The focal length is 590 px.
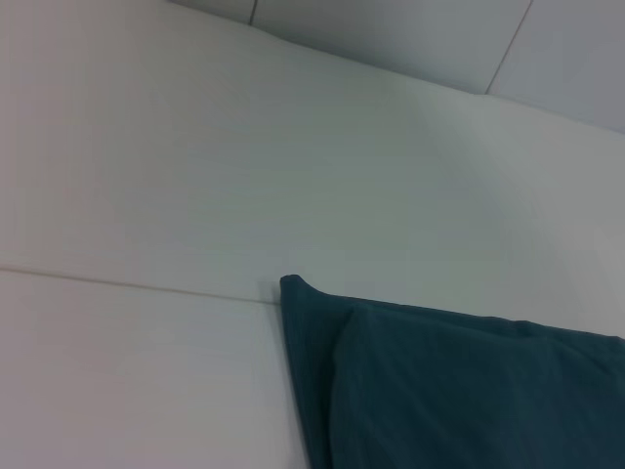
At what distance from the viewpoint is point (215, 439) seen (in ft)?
0.88

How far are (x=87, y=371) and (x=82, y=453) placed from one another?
1.70 inches

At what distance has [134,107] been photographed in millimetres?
513

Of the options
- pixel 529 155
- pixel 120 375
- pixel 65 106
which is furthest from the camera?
pixel 529 155

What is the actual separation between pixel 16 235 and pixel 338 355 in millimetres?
192

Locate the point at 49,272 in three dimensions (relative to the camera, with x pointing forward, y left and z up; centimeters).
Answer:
(32.0, 13.7, -1.8)

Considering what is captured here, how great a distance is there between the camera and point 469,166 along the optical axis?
66.5 cm

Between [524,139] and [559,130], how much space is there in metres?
0.14

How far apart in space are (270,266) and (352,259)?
2.68 inches

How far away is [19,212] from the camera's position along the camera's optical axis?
35.2 centimetres

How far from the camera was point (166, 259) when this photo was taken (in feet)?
1.18

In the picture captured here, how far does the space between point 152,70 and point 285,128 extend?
0.14 metres

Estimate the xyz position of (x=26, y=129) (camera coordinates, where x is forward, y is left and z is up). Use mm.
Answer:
(429, 199, 78)

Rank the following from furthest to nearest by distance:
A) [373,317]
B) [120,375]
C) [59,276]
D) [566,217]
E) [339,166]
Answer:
[566,217] → [339,166] → [373,317] → [59,276] → [120,375]

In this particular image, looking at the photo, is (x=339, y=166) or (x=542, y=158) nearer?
(x=339, y=166)

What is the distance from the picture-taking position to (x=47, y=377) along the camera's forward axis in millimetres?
266

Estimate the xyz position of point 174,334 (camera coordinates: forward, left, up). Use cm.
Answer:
(31.1, 6.9, -5.0)

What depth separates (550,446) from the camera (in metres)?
0.33

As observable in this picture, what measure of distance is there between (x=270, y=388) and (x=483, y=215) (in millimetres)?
336

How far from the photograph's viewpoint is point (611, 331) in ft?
1.51

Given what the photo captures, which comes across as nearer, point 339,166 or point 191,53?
point 339,166

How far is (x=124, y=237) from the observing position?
364 mm

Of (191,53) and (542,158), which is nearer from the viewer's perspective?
(191,53)
